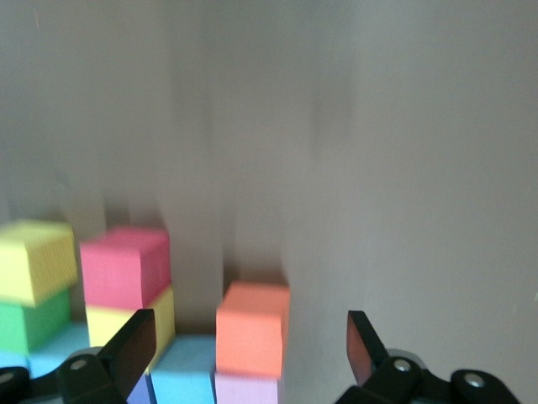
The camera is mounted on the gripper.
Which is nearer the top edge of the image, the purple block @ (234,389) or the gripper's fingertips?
the gripper's fingertips
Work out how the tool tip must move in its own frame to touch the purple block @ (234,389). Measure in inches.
left 0.9, then down 4.3, then forward 4.3
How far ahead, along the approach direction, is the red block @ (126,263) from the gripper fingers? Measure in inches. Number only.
5.0
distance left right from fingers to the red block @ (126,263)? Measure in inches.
left 4.7
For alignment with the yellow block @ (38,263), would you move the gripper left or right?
left
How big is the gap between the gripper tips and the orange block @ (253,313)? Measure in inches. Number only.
4.4
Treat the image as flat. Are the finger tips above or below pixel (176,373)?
above
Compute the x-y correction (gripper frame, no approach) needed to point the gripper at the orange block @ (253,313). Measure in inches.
left 0.2, then down 1.5
